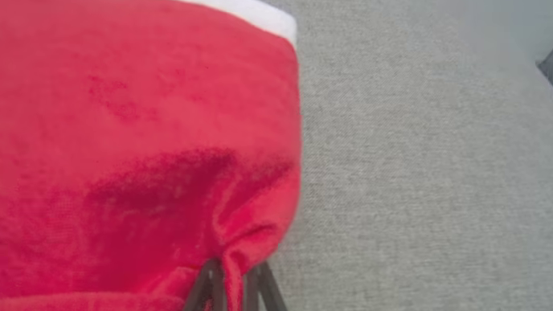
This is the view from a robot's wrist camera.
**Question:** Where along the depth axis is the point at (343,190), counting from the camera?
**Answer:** 0.153 meters

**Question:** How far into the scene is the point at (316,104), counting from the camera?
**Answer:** 0.184 meters

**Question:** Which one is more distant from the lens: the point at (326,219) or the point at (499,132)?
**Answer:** the point at (499,132)

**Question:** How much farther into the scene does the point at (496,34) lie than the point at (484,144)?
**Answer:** 0.076 meters

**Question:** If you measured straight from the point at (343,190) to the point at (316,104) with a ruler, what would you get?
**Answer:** 0.048 meters

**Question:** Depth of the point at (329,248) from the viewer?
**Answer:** 0.134 meters

